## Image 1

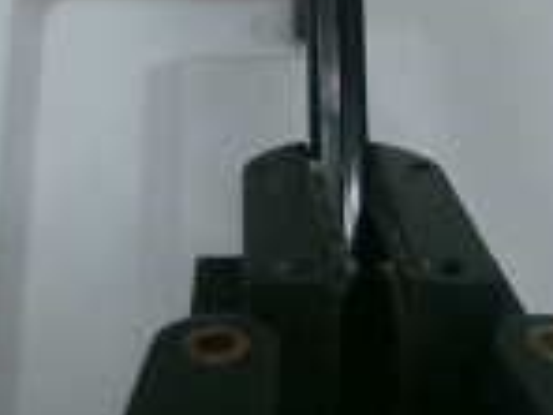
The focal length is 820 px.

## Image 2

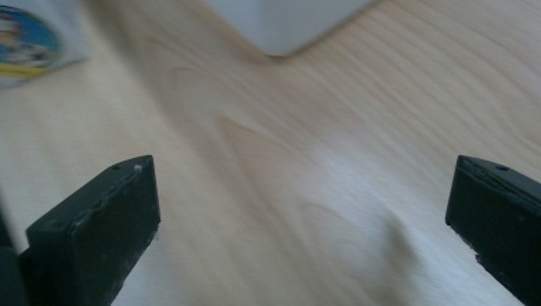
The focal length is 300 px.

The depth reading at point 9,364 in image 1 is 17 cm.
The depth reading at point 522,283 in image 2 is 7 cm.
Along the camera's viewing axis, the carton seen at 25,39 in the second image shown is 15 cm out.
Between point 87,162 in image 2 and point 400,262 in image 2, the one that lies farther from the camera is point 87,162 in image 2.
